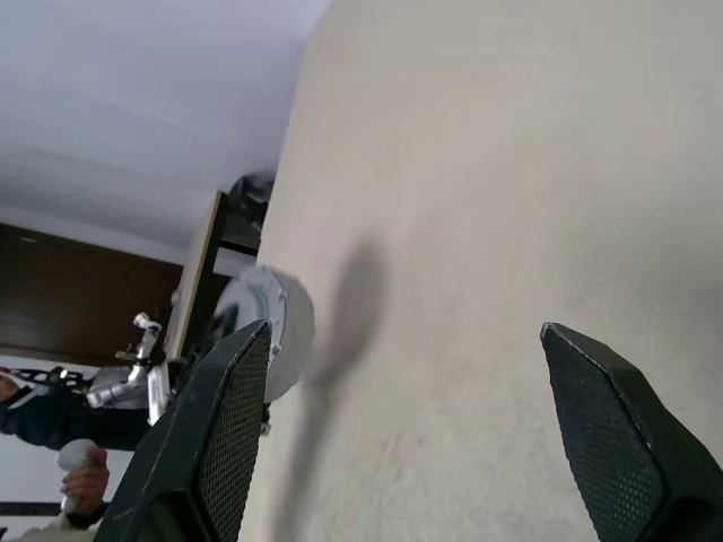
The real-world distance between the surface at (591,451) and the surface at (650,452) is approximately 1.7 centimeters.
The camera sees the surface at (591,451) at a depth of 8.1 centimeters.
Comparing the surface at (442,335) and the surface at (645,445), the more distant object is the surface at (442,335).
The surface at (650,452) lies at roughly 6.5 centimeters from the camera.
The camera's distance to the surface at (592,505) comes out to 8.0 centimeters.
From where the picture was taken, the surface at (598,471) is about 7.9 centimeters away.
